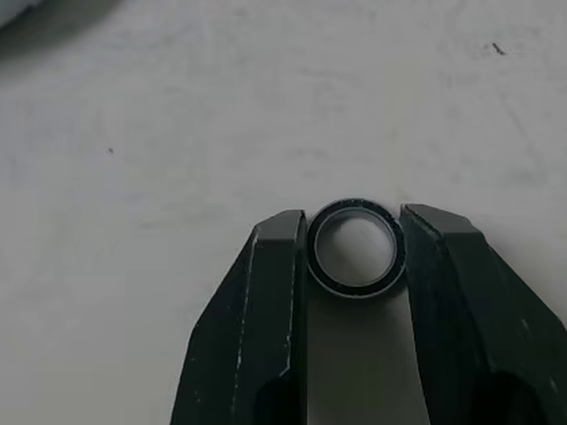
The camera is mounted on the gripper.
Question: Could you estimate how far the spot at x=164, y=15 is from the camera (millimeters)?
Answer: Close to 132 millimeters.

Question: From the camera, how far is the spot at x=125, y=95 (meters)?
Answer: The depth is 0.123 meters.

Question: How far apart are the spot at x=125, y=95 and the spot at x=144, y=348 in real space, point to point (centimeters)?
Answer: Roughly 5.8 centimeters in a straight line.

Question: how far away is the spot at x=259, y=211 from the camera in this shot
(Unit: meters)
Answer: The camera is 0.109 meters from the spot at x=259, y=211.

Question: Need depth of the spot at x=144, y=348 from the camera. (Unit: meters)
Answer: 0.099 meters from the camera.

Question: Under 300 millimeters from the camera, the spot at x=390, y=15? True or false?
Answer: true

